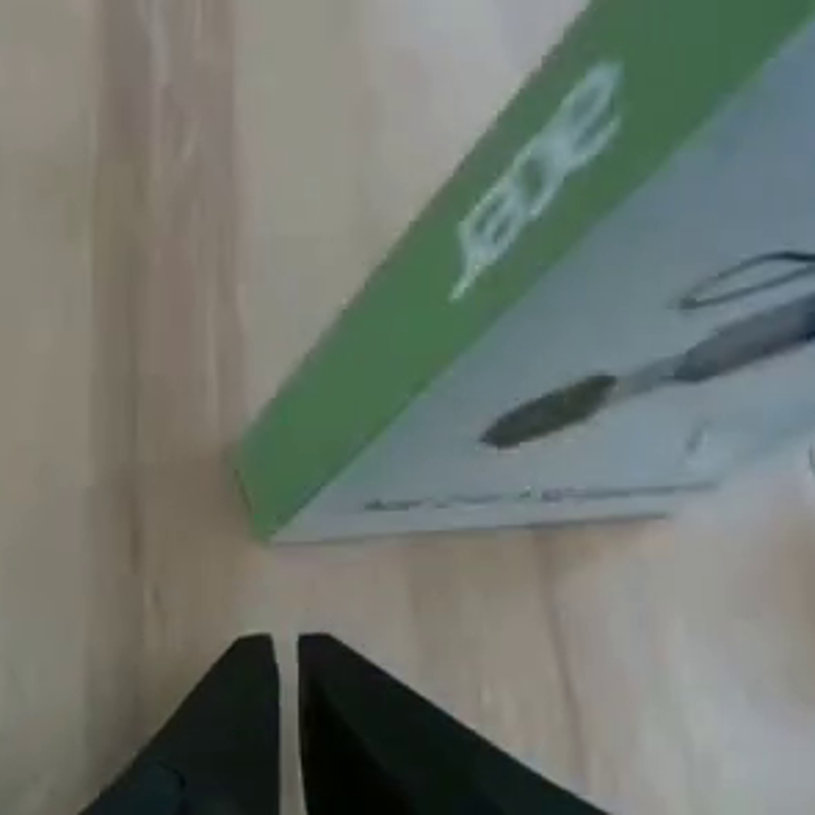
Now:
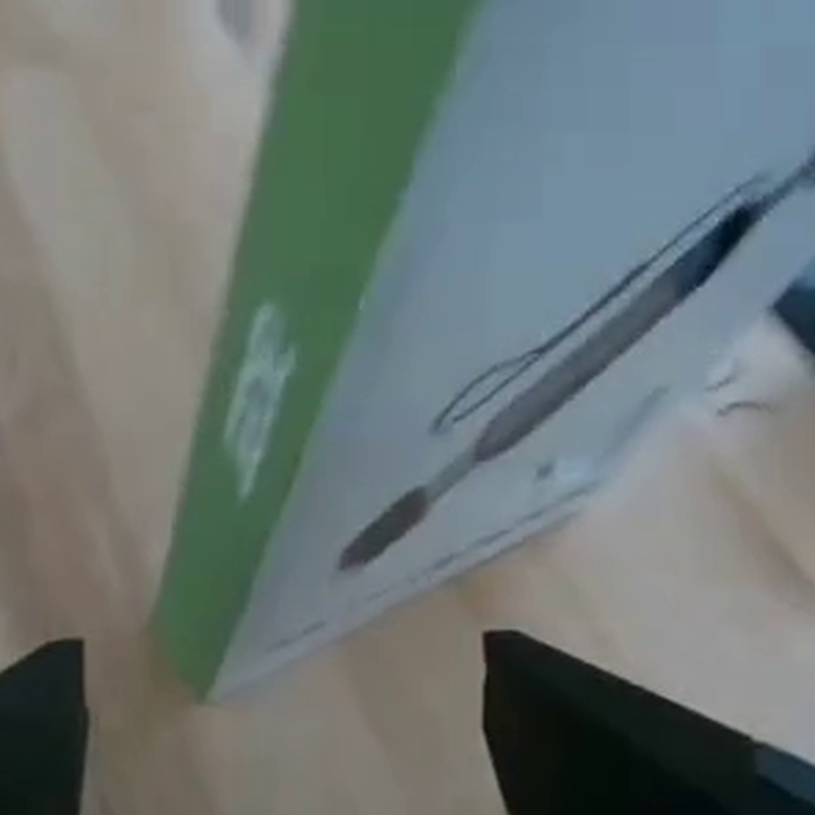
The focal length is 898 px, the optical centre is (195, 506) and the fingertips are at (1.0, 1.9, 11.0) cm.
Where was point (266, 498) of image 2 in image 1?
[474, 312]
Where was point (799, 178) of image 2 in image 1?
out of view
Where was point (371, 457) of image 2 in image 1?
[599, 310]
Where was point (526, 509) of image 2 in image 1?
[652, 478]
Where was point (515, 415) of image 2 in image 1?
[738, 339]
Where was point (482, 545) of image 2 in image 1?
[592, 497]
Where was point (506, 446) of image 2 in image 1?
[706, 375]
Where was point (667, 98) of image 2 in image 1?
out of view
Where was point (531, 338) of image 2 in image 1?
out of view
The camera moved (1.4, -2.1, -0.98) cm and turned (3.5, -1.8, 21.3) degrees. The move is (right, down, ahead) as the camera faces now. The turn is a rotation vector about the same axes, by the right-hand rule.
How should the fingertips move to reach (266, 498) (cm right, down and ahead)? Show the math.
In image 1: (474, 312)
Lens distortion: small
Corrected for the turn = (474, 312) rotated by (-3.5, 1.8, -21.3) degrees = (421, 274)
Shift in y = 274 - 498 = -224 px
Pixels from centre = 274 - 506 = -232 px
Depth = (focal length * move down - pixels from centre * move ahead) / shift = (898 * (-2.1) - (-232) * (-0.98)) / (-224) = (-1885.8 - 227.36) / (-224) = -2113.16 / (-224) = 9.4 cm
Right of the camera = (x - centre x) * depth / focal length = (266 - 195) * 9.4 / 898 = 0.7 cm
Down from the camera = (y - centre y) * depth / focal length = (498 - 506) * 9.4 / 898 = -0.1 cm
Offset = (right, down, depth) - fingertips = (0.7, -0.1, 9.4) - (1.0, 1.9, 11.0) = (-0.3, -2.0, -1.6) cm
Between the fingers? no
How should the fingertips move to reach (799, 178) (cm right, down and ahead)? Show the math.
In image 1: out of view, so can't triangulate
Estimated depth: about 9.5 cm
Right of the camera = (x - centre x) * depth / focal length = (799 - 195) * 9.5 / 898 = 6.4 cm
Down from the camera = (y - centre y) * depth / focal length = (178 - 506) * 9.5 / 898 = -3.5 cm
Offset = (right, down, depth) - fingertips = (6.4, -3.5, 9.5) - (1.0, 1.9, 11.0) = (5.4, -5.4, -1.5) cm
Between the fingers? no
